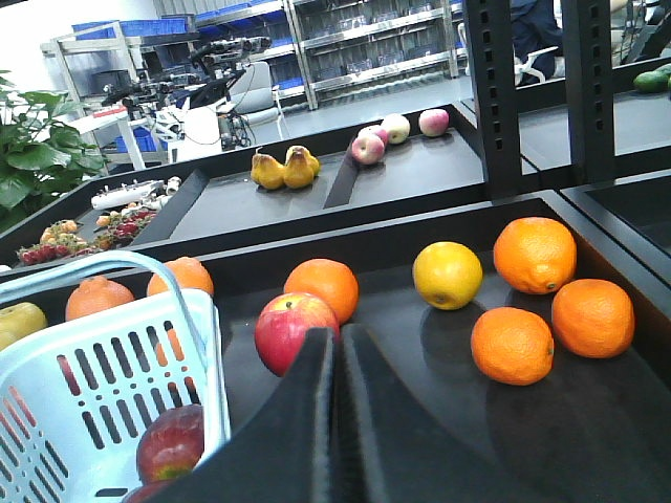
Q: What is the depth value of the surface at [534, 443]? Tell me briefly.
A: Its depth is about 446 mm.
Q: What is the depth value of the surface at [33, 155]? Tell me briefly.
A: Its depth is about 2095 mm.
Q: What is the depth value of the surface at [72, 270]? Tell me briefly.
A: Its depth is about 368 mm.
